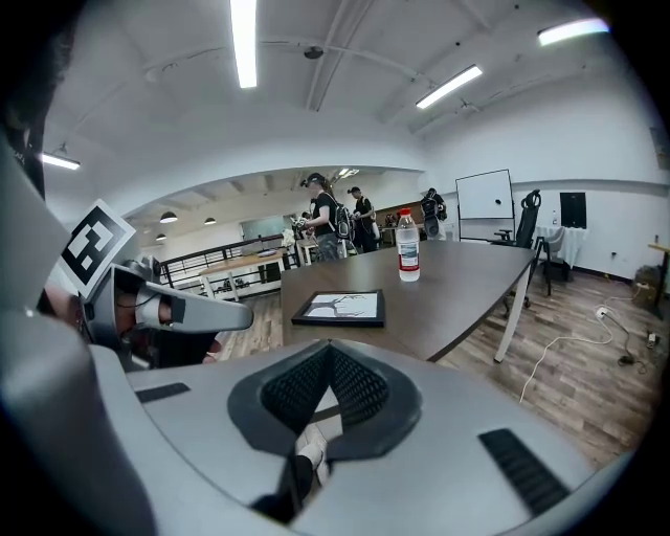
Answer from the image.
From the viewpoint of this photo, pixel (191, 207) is 3.48 meters away.
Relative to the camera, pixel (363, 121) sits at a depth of 2.71 meters.
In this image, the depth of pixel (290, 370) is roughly 0.07 meters.
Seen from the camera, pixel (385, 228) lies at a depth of 4.75 meters.
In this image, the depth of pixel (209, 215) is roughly 3.72 meters.
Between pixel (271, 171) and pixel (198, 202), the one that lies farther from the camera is pixel (198, 202).
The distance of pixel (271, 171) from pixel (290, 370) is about 3.11 meters.
